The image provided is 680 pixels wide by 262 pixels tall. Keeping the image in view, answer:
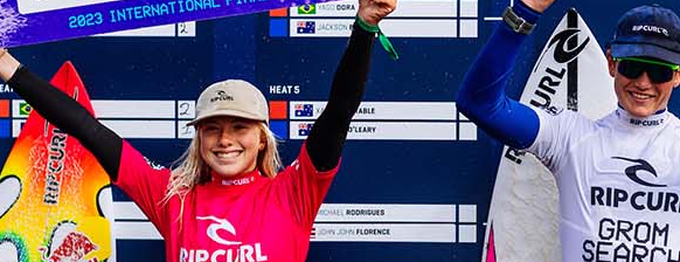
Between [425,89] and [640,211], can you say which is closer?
[640,211]

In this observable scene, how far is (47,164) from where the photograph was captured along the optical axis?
3125mm

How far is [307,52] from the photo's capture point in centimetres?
314

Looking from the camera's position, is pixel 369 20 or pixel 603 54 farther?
pixel 603 54

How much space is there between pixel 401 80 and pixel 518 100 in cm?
34

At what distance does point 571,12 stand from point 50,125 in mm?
1487

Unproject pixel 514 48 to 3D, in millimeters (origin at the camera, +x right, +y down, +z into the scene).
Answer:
(374, -176, 2291)

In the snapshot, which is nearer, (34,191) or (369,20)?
(369,20)

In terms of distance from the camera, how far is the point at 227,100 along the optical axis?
2584 mm

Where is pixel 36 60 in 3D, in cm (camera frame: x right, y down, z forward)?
(-87, -21, 324)

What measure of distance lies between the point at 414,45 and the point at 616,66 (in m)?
0.82

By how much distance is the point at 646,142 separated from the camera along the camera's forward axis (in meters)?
2.38

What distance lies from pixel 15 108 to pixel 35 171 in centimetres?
24

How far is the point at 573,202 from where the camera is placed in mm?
2428

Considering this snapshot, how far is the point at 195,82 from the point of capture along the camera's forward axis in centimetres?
319

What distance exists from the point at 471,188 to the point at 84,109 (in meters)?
1.08

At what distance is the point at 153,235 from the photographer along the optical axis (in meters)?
3.24

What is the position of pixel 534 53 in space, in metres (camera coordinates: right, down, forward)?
(0.55, -0.22, 3.02)

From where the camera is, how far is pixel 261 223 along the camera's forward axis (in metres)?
2.56

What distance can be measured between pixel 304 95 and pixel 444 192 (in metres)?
0.49

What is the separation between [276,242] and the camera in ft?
8.37
